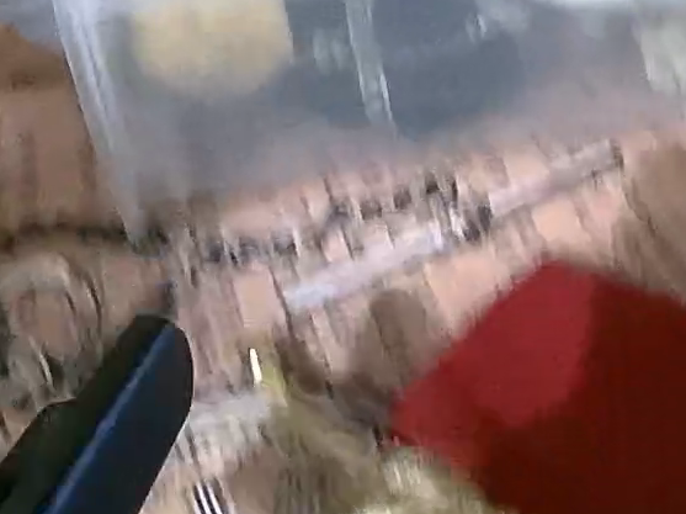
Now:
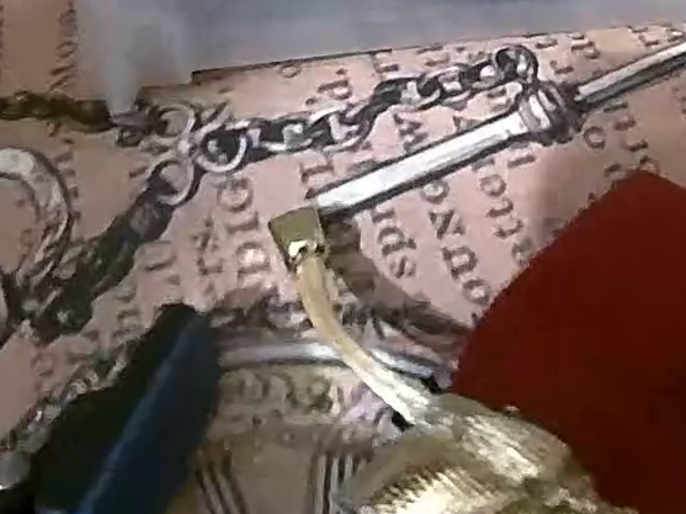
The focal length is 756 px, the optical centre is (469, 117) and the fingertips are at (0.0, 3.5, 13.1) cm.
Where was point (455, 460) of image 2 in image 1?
[378, 483]
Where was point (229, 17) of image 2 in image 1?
[216, 155]
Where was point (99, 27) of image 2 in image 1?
[112, 168]
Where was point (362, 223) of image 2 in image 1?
[318, 313]
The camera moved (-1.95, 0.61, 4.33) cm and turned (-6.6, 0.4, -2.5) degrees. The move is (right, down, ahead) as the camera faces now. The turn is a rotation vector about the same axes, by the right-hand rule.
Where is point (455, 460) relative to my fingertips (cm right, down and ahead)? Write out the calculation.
Match in image 1: (378, 483)
Lens distortion: too large to triangulate
Depth by eye ≈ 8.7 cm
Right of the camera ≈ -0.2 cm
Down from the camera ≈ 4.3 cm
Offset = (right, down, depth) − fingertips = (-0.2, 4.3, 8.7) − (0.0, 3.5, 13.1) = (-0.2, 0.8, -4.4) cm
If I closed now, would that point be between the fingertips? maybe
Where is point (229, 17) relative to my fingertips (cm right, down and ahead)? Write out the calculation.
Match in image 1: (216, 155)
Lens distortion: too large to triangulate
Depth by eye ≈ 13.7 cm
Right of the camera ≈ -4.5 cm
Down from the camera ≈ -1.9 cm
Offset = (right, down, depth) − fingertips = (-4.5, -1.9, 13.7) − (0.0, 3.5, 13.1) = (-4.5, -5.4, 0.6) cm
If I closed now, would that point be between the fingertips? no
